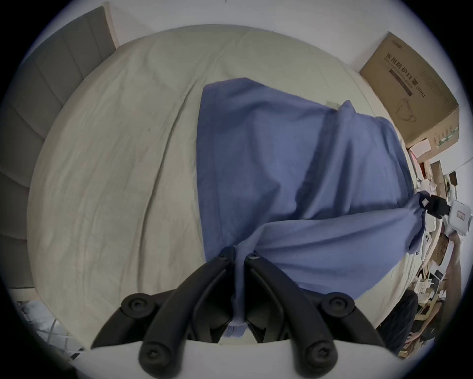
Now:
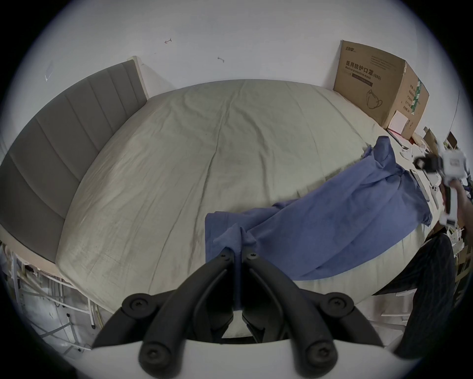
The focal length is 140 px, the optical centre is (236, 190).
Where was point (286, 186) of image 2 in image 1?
hidden
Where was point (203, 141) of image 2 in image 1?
[136, 147]
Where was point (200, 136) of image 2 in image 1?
[134, 132]
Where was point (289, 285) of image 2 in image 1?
on the gripper
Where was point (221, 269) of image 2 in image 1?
on the gripper
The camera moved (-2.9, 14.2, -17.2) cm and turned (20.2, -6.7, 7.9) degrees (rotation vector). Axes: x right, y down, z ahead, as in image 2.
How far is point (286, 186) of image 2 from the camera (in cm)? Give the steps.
Same point in image 1: hidden, so can't triangulate
Depth by eye ~ 24.6 cm
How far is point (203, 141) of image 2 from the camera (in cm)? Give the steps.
Same point in image 1: (136, 147)
Lens distortion: too large to triangulate
Depth by eye ~ 33.8 cm
